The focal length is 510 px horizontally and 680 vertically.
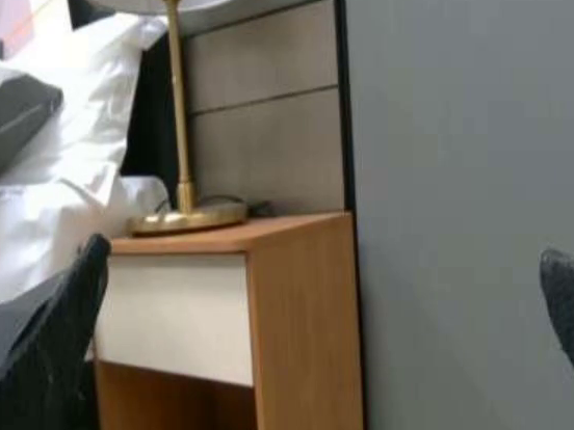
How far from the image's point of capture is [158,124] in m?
1.150

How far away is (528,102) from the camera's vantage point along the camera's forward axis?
829mm

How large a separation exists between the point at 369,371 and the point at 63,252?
0.588m

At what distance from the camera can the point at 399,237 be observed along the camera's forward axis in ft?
3.102

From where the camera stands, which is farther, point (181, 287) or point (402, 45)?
point (402, 45)

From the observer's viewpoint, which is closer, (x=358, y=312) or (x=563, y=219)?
(x=563, y=219)

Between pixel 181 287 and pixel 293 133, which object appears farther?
pixel 293 133

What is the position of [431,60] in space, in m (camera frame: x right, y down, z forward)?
(0.250, -0.200, 0.896)

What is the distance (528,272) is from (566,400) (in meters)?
0.174

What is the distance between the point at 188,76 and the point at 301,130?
290 millimetres

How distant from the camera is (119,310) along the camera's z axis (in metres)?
0.837

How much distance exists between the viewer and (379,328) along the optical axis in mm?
977

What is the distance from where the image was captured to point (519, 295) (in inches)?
33.63

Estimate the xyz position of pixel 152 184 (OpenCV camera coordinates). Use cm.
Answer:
(-28.1, -4.6, 106.4)

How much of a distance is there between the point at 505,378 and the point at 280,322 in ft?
1.419

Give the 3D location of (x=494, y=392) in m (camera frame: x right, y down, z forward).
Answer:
(0.372, 0.239, 0.885)

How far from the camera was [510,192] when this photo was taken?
2.791 feet

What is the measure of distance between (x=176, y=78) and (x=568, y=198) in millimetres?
685

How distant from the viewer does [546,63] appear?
81.4 cm

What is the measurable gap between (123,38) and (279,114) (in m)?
0.338

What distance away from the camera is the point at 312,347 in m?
0.804
